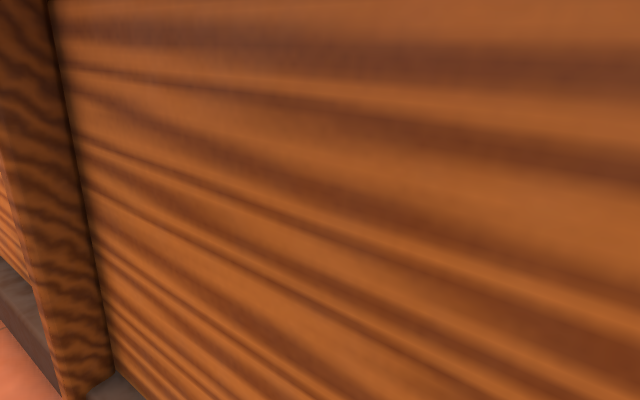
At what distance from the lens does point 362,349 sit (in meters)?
0.23

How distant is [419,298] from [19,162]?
1.474ft

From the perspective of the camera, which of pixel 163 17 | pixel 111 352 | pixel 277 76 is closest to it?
pixel 277 76

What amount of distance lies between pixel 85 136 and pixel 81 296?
234 millimetres

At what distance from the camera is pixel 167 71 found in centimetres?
27.0

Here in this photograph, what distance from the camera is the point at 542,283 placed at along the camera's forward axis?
0.15 meters

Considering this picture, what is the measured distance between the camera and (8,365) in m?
0.66

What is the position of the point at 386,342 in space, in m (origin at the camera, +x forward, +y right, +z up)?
(0.214, 0.045, -0.096)

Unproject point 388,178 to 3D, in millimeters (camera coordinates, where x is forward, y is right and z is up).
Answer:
(184, 40, 12)

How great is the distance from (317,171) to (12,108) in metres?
0.37

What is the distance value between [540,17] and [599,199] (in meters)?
0.08

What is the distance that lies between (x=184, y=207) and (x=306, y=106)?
174 millimetres

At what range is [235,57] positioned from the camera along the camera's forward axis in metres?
0.23

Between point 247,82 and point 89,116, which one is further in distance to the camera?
point 89,116

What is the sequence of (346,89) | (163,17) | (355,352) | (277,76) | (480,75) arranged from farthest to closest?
(163,17)
(355,352)
(277,76)
(346,89)
(480,75)

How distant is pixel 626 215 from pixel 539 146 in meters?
0.04

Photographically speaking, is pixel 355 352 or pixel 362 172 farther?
pixel 355 352

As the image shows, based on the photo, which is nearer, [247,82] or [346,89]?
[346,89]

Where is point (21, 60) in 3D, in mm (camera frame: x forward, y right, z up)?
(342, -322, 151)

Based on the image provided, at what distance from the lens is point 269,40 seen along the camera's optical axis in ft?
0.68

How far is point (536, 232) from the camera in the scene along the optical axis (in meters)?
0.15

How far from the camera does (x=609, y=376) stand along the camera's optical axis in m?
0.15

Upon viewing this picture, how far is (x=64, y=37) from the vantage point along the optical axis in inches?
13.88
